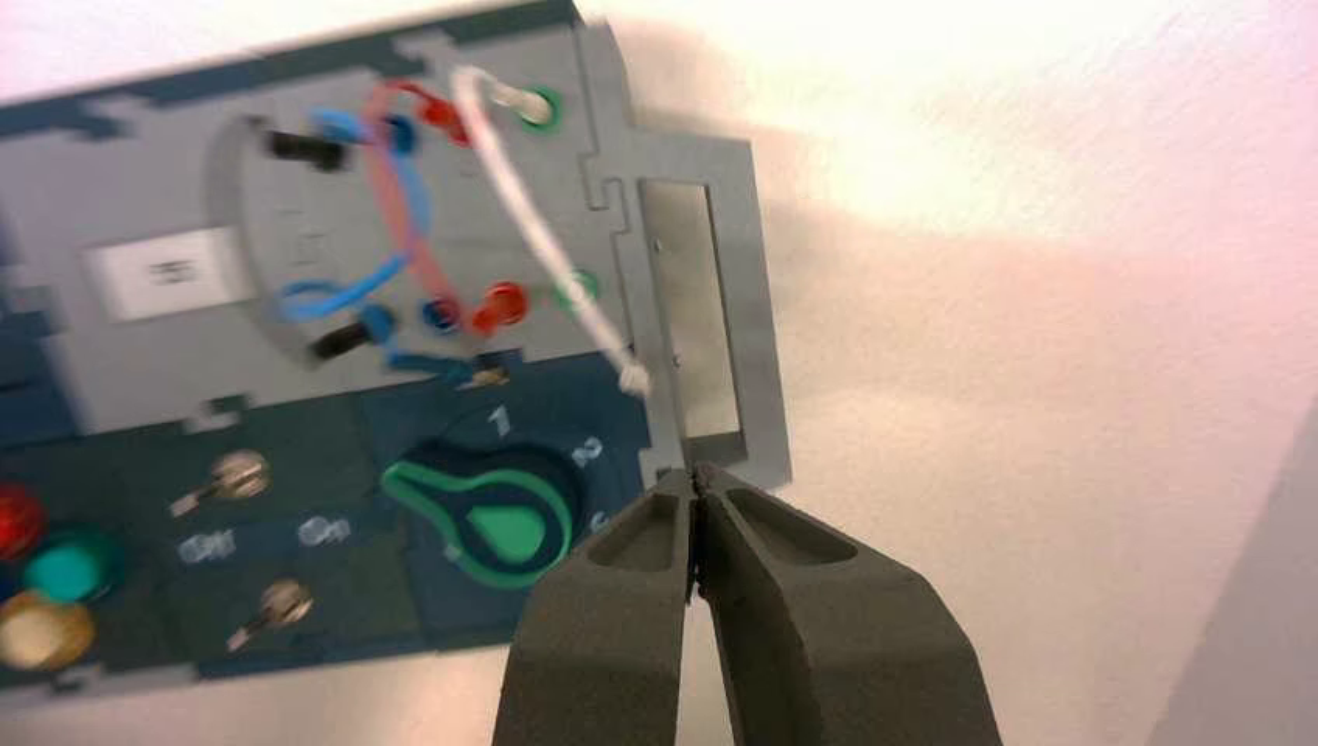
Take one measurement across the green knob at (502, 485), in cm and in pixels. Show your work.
True size ≈ 4.7 cm
Opposite edges: (442, 545), (544, 445)
Size in the image = √((544 − 442)² + (545 − 445)²) = 143 px
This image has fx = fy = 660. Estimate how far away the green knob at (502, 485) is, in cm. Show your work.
Depth = focal length × true size / size in the image = 660 × 4.7 / 143 = 21.7 cm
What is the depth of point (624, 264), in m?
0.213
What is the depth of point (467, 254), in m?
0.214
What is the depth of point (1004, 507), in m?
0.331
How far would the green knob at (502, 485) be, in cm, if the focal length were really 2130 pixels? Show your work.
Depth = focal length × true size / size in the image = 2130 × 4.7 / 143 = 70.0 cm
